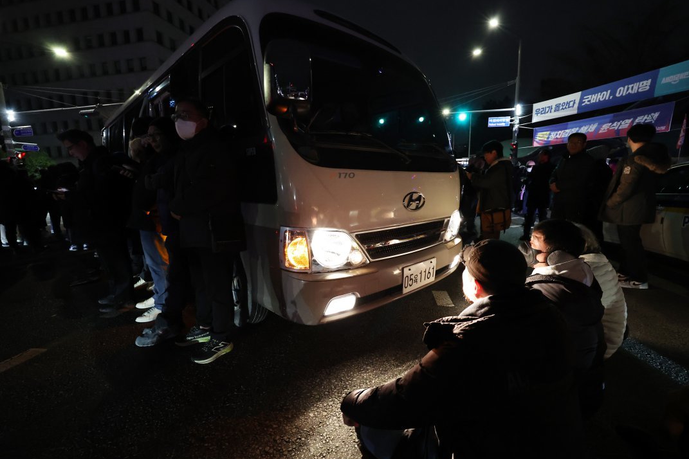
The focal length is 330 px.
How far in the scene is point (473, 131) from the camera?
57699 millimetres

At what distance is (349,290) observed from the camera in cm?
238

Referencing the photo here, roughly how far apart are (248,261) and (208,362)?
0.90 meters

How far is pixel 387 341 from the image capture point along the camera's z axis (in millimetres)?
3020

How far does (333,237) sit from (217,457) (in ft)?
4.73

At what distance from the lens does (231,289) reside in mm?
2884

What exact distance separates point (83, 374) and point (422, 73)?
427cm

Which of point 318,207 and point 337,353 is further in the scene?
point 337,353

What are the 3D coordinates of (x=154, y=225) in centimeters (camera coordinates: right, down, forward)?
(-195, -3, 347)

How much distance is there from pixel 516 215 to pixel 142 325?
11.0 meters

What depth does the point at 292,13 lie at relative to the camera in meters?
2.65

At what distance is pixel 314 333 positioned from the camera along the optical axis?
3.19 m

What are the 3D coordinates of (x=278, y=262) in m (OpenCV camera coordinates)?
(-0.46, 0.24, 2.36)

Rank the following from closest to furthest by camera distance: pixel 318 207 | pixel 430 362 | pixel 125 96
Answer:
pixel 430 362 → pixel 318 207 → pixel 125 96

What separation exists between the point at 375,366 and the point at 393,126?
7.18 ft

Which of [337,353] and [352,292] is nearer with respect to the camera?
[352,292]

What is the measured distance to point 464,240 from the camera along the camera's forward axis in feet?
22.6

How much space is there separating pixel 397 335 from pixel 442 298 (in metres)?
1.13

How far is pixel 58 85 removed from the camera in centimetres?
4206

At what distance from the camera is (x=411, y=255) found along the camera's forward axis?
9.10ft

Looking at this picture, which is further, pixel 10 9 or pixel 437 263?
pixel 10 9

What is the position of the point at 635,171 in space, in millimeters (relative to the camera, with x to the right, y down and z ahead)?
(3525, -700, 3864)

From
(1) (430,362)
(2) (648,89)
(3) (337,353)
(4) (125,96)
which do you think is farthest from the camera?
(4) (125,96)
